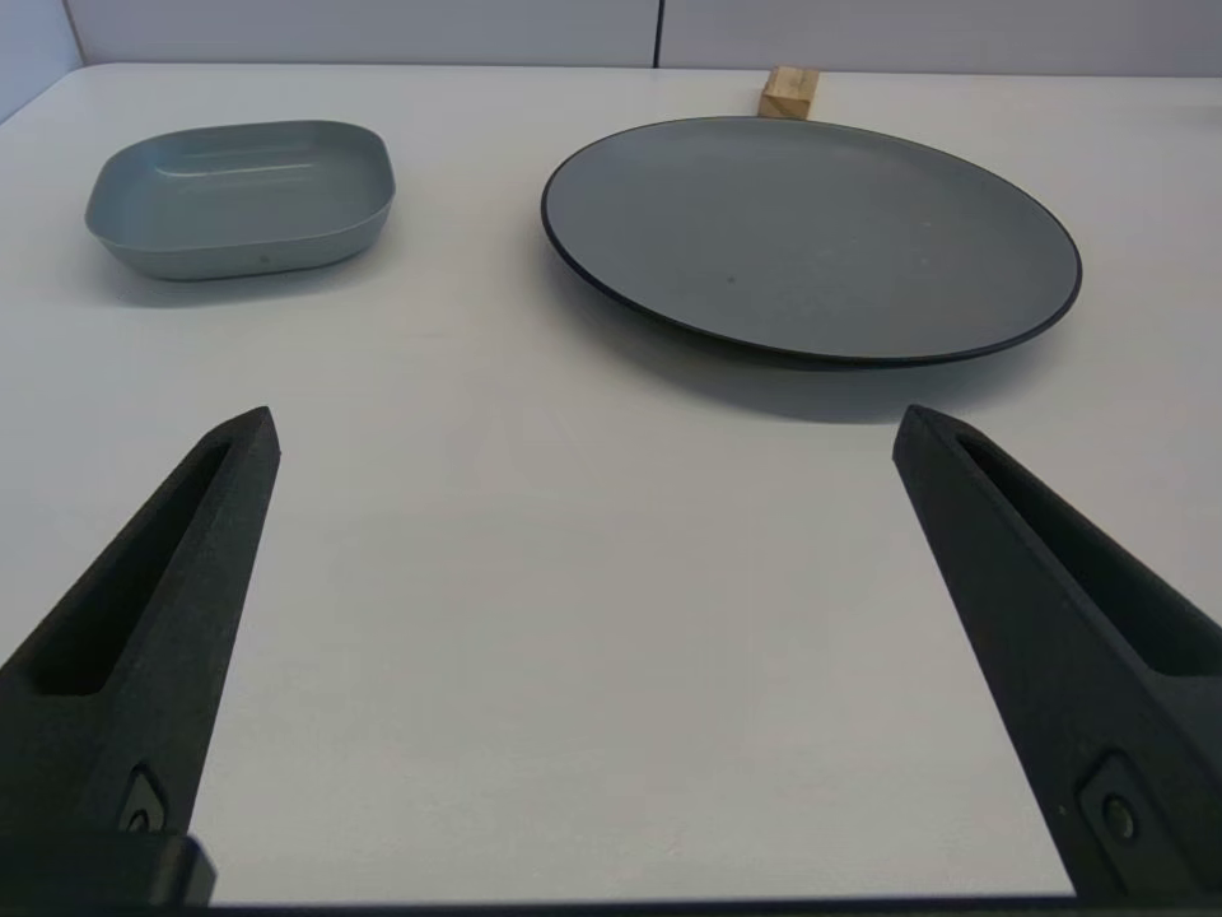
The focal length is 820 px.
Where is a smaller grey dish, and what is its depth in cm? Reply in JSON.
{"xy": [243, 199], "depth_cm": 40.3}
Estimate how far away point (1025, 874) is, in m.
0.176
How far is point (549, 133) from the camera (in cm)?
48.2
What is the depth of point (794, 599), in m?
0.231
